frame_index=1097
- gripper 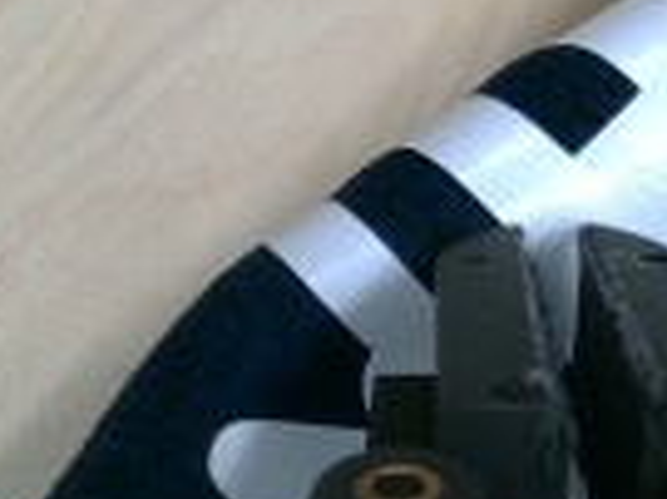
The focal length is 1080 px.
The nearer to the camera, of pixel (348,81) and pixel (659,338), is pixel (659,338).
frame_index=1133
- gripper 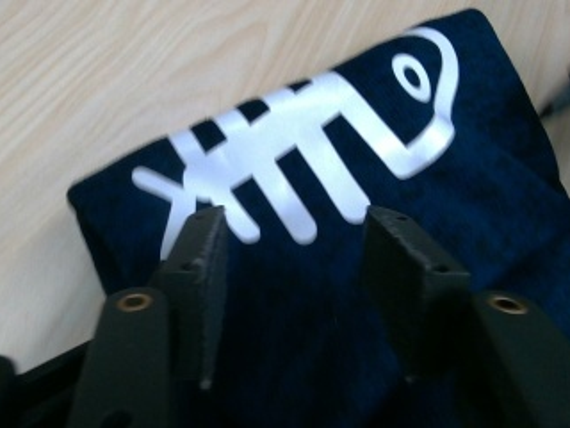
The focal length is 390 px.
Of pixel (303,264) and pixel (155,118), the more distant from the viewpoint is pixel (155,118).
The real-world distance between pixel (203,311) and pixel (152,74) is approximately 156 millimeters.
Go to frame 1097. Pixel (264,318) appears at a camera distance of 120 millimeters.
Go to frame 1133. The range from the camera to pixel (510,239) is 144 millimeters.
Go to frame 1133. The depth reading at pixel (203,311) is 74 millimeters.
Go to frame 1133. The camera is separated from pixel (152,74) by 191 millimeters.
